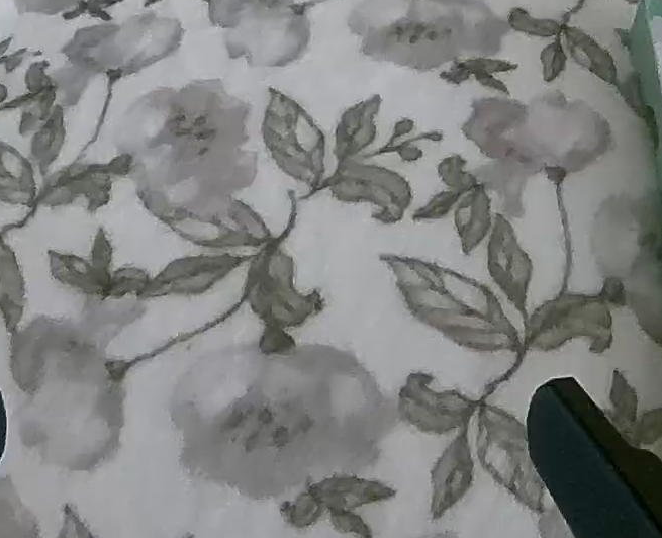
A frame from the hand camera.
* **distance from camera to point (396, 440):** 0.21 meters
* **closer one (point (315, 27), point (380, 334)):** point (380, 334)
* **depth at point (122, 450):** 0.21 meters
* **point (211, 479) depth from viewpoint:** 0.21 meters
